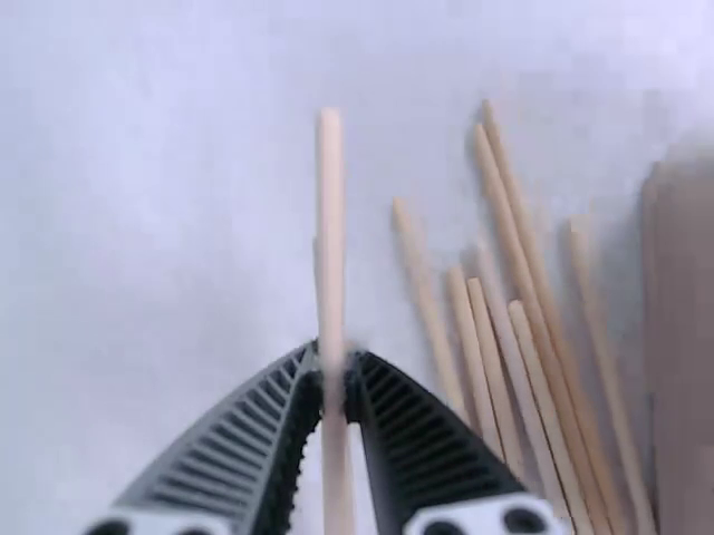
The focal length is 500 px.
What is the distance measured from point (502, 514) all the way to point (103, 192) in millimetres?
169

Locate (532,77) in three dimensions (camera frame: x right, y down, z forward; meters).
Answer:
(0.060, -0.065, 0.173)

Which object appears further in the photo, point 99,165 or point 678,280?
point 99,165

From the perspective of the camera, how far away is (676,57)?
0.170 metres

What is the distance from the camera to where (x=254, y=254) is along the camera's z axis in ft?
0.591

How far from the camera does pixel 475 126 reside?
17.4 centimetres

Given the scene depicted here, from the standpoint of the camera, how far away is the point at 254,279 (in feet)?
0.591

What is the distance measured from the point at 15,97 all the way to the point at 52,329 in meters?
0.086

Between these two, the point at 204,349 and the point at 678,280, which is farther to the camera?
the point at 204,349

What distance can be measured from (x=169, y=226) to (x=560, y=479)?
0.163m

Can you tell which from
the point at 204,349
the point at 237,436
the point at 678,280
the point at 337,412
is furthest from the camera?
the point at 204,349

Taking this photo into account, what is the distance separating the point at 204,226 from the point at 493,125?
10.7cm

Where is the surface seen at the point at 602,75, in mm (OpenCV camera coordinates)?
(83, -66, 171)

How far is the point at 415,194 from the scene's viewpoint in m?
0.176

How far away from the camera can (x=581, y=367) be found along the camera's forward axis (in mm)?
174

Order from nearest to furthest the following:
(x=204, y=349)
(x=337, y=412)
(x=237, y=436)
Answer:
(x=237, y=436) < (x=337, y=412) < (x=204, y=349)

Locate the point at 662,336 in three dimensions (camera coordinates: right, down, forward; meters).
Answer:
(0.101, 0.022, 0.168)

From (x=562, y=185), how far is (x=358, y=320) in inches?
3.32

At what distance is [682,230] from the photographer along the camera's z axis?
6.12 inches

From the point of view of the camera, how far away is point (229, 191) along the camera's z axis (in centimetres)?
18.0

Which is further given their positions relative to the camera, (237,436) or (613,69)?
(613,69)

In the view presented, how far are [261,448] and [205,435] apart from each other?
0.011 metres

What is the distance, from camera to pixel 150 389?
0.183 m
